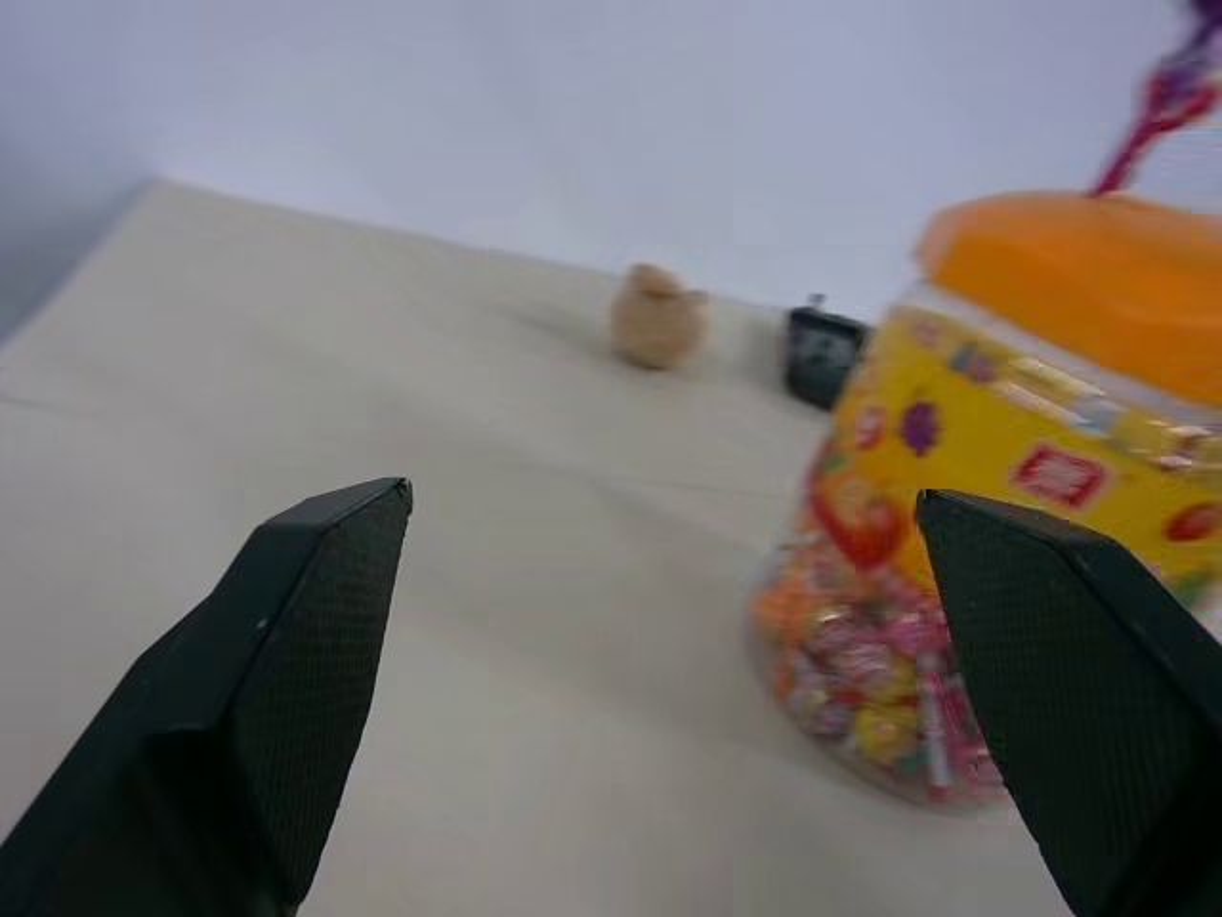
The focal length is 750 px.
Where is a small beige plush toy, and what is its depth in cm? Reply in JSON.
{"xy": [659, 323], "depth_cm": 52.5}
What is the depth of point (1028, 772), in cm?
7.7
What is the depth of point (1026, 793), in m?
0.08
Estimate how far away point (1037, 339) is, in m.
0.20
